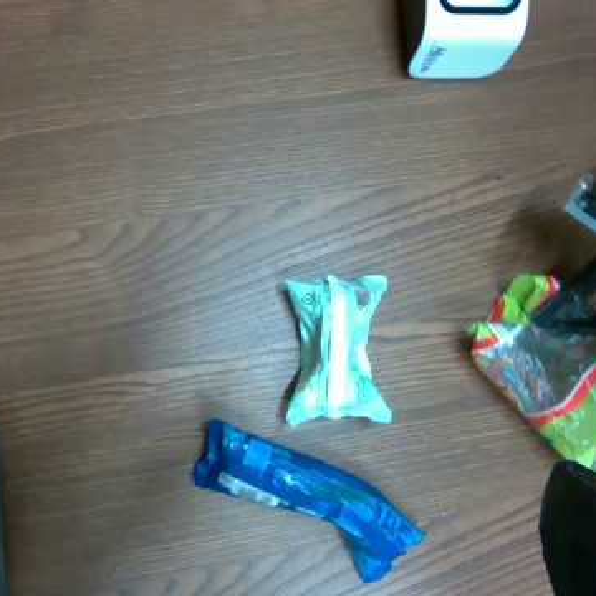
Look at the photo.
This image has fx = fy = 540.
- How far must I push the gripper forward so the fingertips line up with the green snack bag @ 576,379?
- 29.2 cm.
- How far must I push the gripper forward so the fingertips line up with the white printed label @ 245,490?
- 22.6 cm.
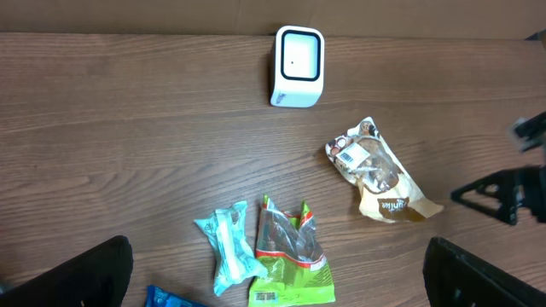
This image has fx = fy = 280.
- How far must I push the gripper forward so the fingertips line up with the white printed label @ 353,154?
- 37.6 cm.
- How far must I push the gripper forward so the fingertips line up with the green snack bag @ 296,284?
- 22.3 cm.
